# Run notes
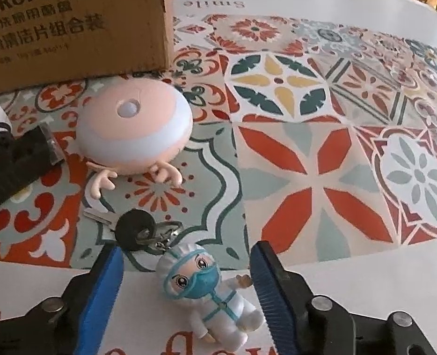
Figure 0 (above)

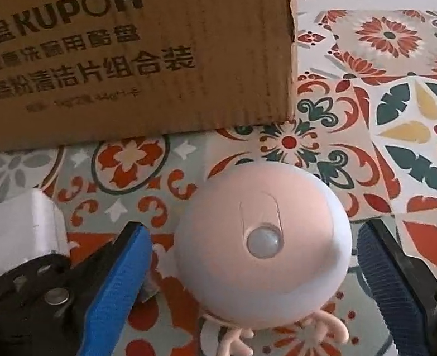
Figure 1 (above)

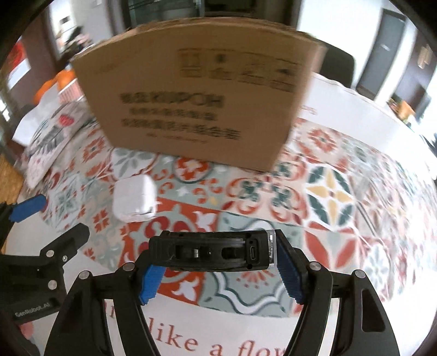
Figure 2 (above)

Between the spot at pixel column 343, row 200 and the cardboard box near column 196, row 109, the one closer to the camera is the cardboard box near column 196, row 109.
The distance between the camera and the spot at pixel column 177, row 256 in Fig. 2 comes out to 3.3 inches.
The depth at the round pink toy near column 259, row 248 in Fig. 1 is 4.6 inches.
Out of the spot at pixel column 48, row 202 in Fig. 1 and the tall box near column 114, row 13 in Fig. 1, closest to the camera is the tall box near column 114, row 13 in Fig. 1.
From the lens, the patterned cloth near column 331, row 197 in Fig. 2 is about 7.1 inches away.
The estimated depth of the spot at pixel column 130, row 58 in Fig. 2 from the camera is 3.4 inches.
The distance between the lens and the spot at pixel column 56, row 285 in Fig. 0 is 4.7 inches.
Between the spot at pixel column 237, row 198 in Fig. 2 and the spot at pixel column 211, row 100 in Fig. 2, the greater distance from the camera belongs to the spot at pixel column 237, row 198 in Fig. 2.
